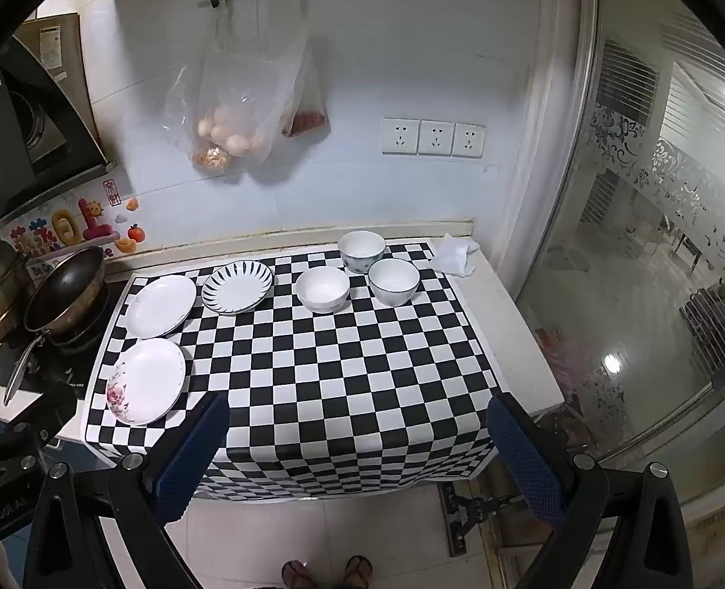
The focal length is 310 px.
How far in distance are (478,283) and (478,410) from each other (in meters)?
0.340

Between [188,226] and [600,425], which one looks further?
[188,226]

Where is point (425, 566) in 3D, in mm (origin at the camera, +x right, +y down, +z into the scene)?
(241, 1003, 801)

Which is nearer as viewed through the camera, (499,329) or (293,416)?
(293,416)

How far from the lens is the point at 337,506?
0.980 meters

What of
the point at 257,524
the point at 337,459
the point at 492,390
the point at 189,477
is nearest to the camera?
the point at 189,477

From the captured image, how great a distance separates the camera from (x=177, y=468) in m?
0.069

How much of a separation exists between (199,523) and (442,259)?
1.333 meters

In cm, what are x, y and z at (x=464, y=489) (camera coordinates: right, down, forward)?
(40.4, 75.5, 98.9)

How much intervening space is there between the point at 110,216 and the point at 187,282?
34.5 cm

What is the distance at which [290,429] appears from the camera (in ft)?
1.535

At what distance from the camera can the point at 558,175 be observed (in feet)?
1.857

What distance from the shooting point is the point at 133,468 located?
2.36 inches

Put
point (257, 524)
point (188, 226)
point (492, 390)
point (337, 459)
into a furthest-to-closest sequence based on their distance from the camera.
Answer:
point (257, 524) > point (188, 226) > point (492, 390) > point (337, 459)

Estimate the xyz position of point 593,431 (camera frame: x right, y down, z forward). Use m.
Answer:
(0.529, 0.305, 0.507)

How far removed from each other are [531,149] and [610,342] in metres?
0.457

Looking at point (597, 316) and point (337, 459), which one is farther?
point (597, 316)

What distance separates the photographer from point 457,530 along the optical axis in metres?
0.832

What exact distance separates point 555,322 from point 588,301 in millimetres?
132

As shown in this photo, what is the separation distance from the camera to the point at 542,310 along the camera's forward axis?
72.4 centimetres

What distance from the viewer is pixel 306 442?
1.486ft

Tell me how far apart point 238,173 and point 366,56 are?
40.4 cm

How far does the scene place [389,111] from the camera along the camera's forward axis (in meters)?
0.615
